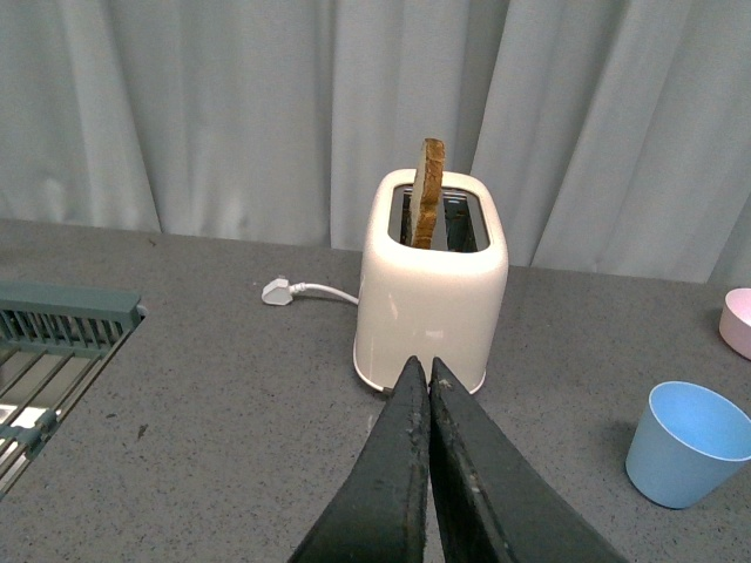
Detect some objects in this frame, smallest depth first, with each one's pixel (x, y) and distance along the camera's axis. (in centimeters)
bread slice: [427, 191], 37.2 cm
white toaster: [444, 300], 39.3 cm
blue cup: [689, 439], 40.0 cm
green dish rack: [55, 340], 58.1 cm

